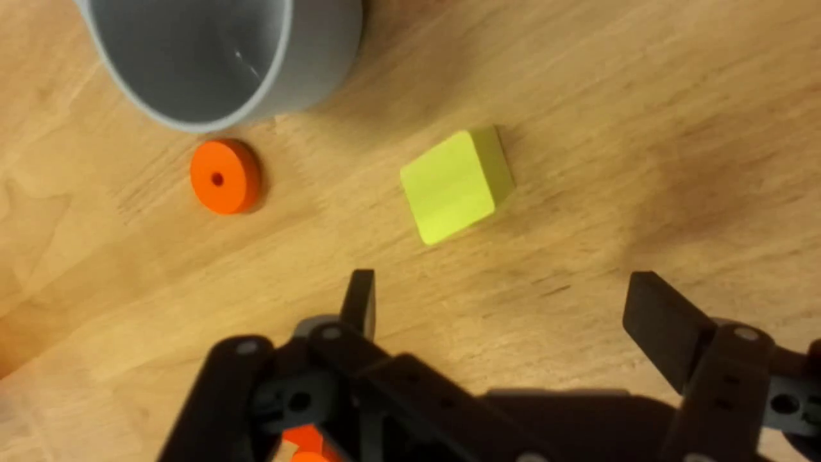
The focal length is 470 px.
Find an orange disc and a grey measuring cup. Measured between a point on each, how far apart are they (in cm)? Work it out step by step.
Orange disc: pixel (223, 164), depth ≈ 22.0 cm
Grey measuring cup: pixel (220, 63), depth ≈ 20.4 cm
Difference in the image plane ≈ 4.2 cm
Depth difference = 22.0 - 20.4 = 1.6 cm
Total distance = √(difference in the image plane² + depth difference²) = √(4.2² + 1.6²) = 4.5 cm
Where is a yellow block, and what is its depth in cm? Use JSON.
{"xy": [457, 181], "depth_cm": 15.2}
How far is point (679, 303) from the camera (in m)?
0.133
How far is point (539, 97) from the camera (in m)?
0.168
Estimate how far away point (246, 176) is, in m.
0.218
